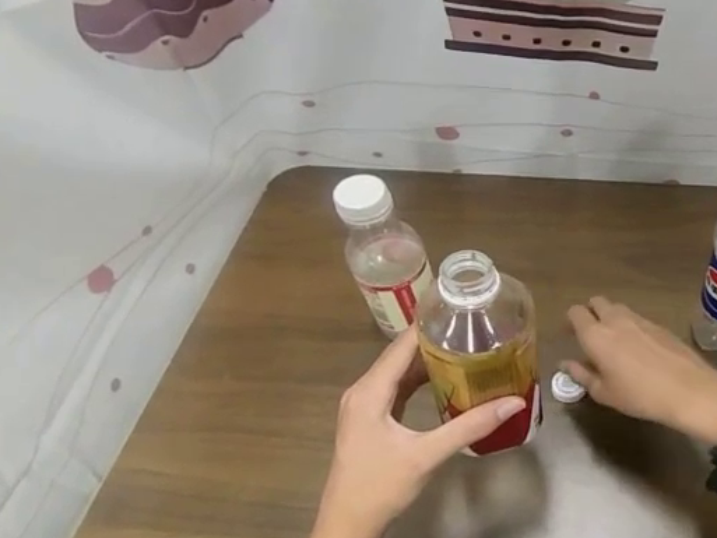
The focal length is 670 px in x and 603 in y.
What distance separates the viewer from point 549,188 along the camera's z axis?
73.5 cm

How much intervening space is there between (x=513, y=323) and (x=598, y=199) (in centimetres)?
40.7

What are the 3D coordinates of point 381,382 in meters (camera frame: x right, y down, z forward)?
(0.014, 0.073, 0.403)

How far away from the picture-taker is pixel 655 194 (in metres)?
0.68

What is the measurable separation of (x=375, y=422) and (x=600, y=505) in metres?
0.24

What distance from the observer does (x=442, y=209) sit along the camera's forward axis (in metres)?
0.76

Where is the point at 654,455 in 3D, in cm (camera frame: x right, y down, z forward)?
(23.9, 17.6, 52.1)

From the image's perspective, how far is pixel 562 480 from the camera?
52.7cm

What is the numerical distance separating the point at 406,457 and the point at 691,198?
0.47 metres

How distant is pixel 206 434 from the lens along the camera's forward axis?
0.64 metres

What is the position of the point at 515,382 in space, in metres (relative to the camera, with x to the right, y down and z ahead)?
(0.086, 0.072, 0.373)

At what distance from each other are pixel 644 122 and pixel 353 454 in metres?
0.45

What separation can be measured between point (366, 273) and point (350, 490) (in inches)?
8.99

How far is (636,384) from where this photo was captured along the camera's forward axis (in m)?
0.41

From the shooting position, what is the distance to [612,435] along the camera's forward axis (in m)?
0.54

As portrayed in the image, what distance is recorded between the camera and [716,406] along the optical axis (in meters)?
0.38

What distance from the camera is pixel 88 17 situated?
586 millimetres

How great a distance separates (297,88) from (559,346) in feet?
1.25
